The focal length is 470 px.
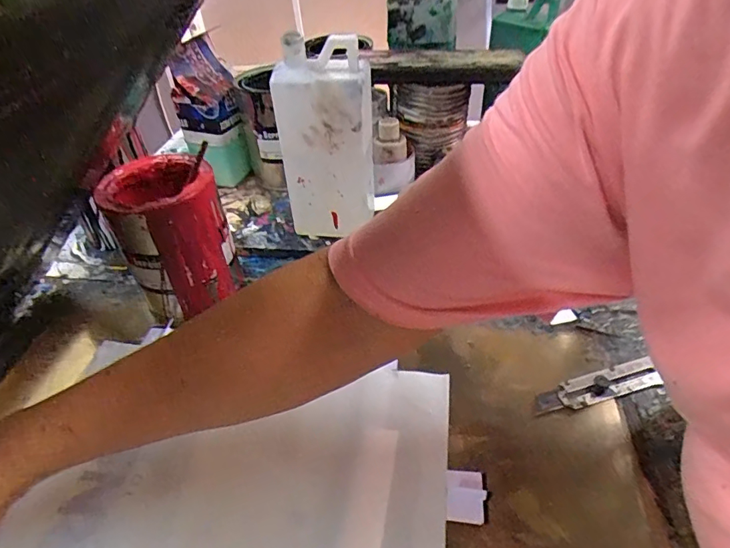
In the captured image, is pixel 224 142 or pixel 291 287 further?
pixel 224 142

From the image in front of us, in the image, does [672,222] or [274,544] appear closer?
[672,222]

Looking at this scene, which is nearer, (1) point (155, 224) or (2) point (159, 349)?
(2) point (159, 349)

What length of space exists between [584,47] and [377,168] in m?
0.41

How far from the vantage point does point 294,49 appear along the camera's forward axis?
468mm

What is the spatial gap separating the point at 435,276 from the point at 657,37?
154 millimetres

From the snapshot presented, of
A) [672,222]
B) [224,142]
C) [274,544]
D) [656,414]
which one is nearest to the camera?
[672,222]

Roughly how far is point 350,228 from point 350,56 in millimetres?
201

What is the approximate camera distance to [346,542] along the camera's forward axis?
1.101ft

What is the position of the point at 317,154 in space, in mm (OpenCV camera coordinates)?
(-51, -128, 509)

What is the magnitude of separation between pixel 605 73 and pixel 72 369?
518mm

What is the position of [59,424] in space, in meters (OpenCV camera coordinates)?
(-0.194, 0.095, 0.301)

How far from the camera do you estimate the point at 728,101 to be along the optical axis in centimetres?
18.5

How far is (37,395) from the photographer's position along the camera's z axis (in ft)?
1.52

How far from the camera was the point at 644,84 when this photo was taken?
20.0 centimetres

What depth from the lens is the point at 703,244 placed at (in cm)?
21.7

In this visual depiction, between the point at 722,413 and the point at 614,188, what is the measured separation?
12.7cm

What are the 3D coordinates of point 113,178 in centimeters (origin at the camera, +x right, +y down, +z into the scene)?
(-25.0, -9.5, 47.1)

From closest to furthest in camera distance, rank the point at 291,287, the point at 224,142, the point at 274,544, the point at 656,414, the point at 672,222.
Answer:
the point at 672,222 → the point at 291,287 → the point at 274,544 → the point at 656,414 → the point at 224,142

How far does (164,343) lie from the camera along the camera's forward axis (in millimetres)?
324

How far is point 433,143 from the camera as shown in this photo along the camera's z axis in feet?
2.17

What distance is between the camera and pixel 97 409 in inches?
11.96

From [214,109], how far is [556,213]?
1.685 feet
